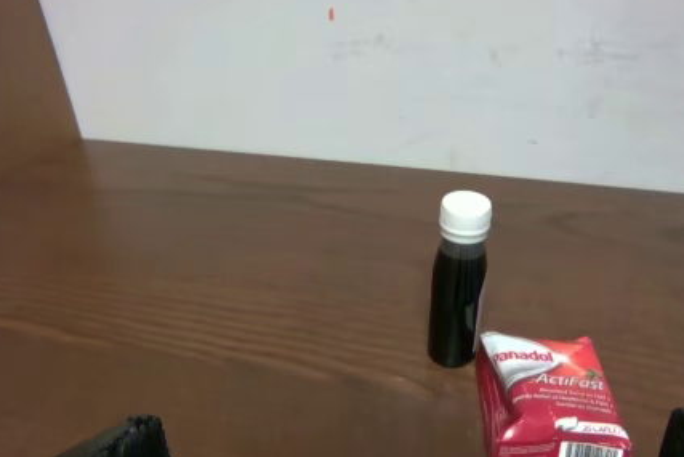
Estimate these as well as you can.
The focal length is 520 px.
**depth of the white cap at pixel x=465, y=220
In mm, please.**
297 mm

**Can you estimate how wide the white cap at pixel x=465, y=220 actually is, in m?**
0.029 m

